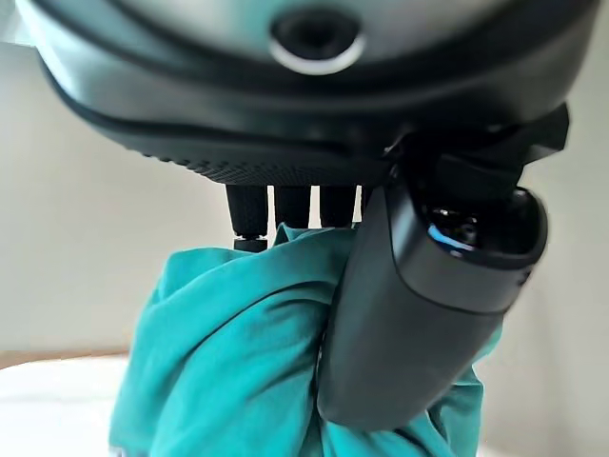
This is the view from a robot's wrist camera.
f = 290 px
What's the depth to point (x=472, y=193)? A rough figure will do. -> The distance between the lens and point (x=472, y=193) is 60mm.
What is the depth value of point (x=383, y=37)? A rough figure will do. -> The distance between the camera and point (x=383, y=37) comes out to 46mm.
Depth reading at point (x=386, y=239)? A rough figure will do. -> Point (x=386, y=239) appears at a camera distance of 63mm.
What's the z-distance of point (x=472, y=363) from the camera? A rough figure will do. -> Along the camera's viewing axis, point (x=472, y=363) is 73mm out.
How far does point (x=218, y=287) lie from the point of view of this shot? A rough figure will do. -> Relative to the camera, point (x=218, y=287) sits at a depth of 106mm.
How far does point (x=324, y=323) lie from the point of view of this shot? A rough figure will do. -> The z-distance from the camera to point (x=324, y=323) is 104mm.
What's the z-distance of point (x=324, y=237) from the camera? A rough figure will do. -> Looking through the camera, point (x=324, y=237) is about 104mm away.
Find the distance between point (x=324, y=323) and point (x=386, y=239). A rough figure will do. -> Going straight from point (x=324, y=323) to point (x=386, y=239) covers 53mm.
